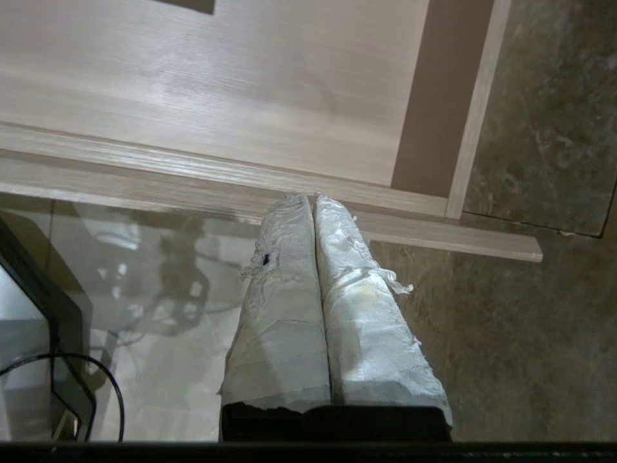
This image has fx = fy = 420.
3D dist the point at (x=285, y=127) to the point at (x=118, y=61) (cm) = 18.4
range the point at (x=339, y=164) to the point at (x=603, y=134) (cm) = 24.6
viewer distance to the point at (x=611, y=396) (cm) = 35.1
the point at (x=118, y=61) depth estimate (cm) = 40.2
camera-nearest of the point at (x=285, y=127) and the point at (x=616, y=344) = point at (x=616, y=344)
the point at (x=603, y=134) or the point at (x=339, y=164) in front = point at (x=603, y=134)
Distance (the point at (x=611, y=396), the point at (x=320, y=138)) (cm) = 35.6
